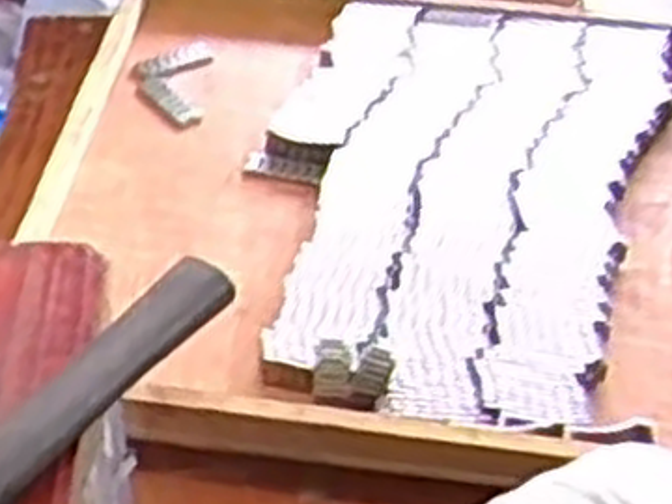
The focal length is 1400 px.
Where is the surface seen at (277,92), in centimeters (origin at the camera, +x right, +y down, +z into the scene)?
(-3.9, -10.7, 93.8)

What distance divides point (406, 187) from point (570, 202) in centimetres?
9.7

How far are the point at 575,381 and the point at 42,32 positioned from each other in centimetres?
51.9

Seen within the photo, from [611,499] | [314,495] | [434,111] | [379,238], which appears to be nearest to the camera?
[611,499]

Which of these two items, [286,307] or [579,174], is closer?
[286,307]

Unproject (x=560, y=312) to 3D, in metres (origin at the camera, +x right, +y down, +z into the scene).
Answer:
(0.120, 0.033, 0.766)

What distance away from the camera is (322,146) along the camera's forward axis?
0.874 meters

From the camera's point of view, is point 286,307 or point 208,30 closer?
point 286,307

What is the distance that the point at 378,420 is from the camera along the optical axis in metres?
0.697

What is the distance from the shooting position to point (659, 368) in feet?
2.507

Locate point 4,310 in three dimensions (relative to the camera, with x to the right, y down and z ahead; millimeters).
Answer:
(-121, 21, 503)

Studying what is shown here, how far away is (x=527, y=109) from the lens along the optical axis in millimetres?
905

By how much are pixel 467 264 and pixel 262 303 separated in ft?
0.382

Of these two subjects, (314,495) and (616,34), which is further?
(616,34)

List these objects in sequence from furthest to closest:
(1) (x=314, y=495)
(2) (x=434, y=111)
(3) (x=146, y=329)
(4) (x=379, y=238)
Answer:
(2) (x=434, y=111) → (4) (x=379, y=238) → (1) (x=314, y=495) → (3) (x=146, y=329)

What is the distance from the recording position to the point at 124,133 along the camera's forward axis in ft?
2.913

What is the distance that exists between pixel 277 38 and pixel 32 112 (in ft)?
0.590

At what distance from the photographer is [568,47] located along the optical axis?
3.141 ft

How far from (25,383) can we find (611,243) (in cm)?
43.3

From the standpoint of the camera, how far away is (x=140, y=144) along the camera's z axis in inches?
34.70

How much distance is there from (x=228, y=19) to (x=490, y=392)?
0.379 meters

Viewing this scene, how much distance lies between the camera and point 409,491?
72.6cm

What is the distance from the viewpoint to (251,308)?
30.80 inches
